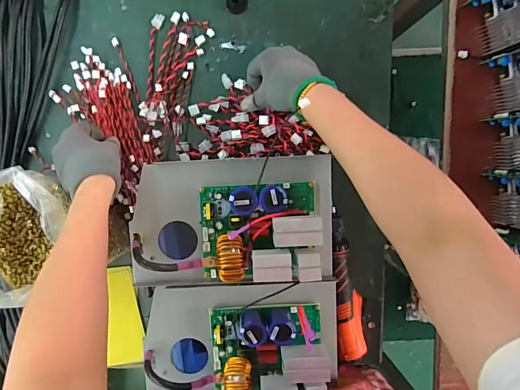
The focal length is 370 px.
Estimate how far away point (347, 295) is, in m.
0.558
